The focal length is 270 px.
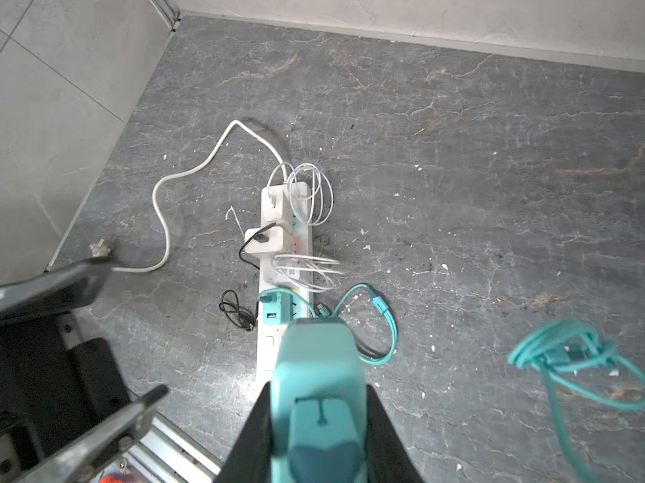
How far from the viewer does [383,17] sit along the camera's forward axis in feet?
1.62

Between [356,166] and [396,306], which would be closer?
[396,306]

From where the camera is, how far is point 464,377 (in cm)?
34.6

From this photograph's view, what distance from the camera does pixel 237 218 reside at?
1.578 ft

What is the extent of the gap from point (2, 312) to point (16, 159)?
2.016ft

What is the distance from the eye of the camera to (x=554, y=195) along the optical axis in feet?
1.21

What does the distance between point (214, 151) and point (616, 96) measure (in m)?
0.64

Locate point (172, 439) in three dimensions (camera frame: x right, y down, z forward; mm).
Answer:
(-230, 286, 415)

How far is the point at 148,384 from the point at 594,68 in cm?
82.5

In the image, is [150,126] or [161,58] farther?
[161,58]

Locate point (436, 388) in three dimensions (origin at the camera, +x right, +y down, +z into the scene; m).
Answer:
(0.147, 0.178, 0.350)

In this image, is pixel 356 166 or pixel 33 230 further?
pixel 33 230

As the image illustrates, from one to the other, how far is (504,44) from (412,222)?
32.2 cm

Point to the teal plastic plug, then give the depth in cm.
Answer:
(319, 376), 7.2 cm

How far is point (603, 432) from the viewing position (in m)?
0.30

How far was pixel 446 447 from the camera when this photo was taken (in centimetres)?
33.3

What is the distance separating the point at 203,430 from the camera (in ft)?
1.34

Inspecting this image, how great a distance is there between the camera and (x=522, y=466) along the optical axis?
1.026 feet
